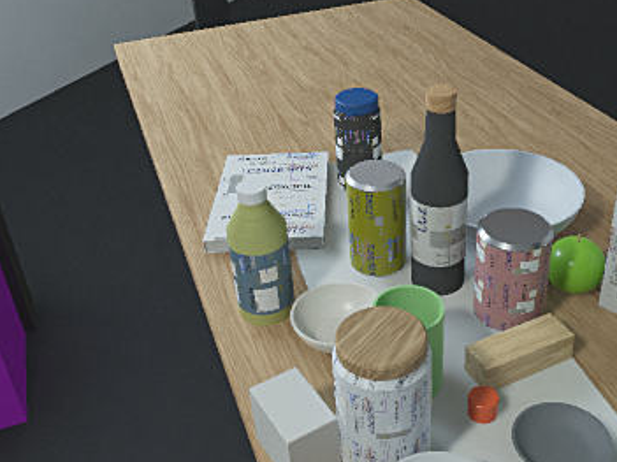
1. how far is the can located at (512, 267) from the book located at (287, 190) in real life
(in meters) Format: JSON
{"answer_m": 0.371}
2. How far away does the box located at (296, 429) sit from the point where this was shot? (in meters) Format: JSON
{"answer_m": 0.604}
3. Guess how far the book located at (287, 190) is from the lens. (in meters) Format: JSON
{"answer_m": 0.994}
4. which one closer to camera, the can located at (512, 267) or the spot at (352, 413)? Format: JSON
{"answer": "spot at (352, 413)"}
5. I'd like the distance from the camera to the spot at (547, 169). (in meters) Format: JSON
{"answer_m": 0.940}
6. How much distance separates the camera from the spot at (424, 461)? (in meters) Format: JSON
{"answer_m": 0.602}
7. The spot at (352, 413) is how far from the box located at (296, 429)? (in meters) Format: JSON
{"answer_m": 0.051}
